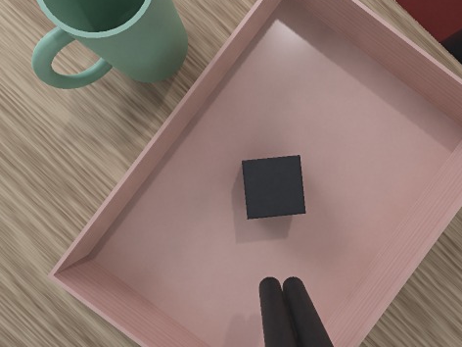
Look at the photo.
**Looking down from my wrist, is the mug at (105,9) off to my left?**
Yes.

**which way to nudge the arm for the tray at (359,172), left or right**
right

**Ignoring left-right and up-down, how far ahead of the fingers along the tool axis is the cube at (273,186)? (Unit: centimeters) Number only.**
4.1

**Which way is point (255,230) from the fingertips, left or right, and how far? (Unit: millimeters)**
left 11

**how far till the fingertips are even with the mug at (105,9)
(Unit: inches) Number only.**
2.4

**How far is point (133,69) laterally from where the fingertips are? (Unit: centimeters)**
left 10.0

